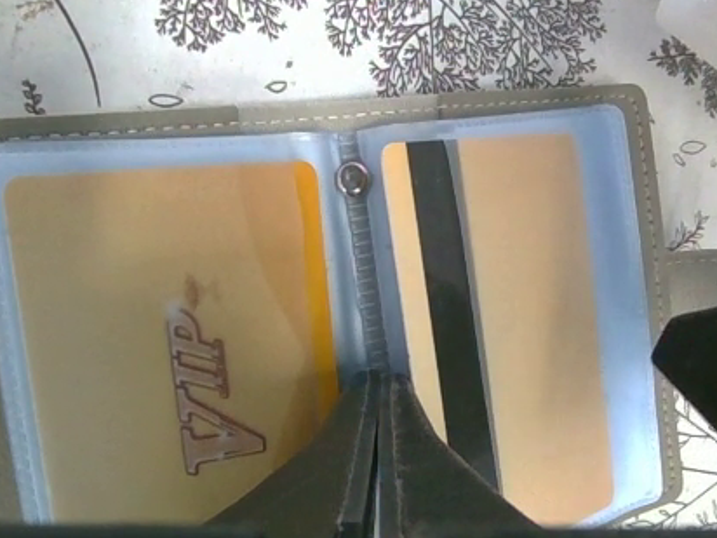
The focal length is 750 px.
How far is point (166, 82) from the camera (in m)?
0.134
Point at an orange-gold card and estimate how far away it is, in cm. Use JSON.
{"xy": [169, 260], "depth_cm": 12.2}
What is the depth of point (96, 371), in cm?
11.6
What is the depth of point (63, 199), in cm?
11.3
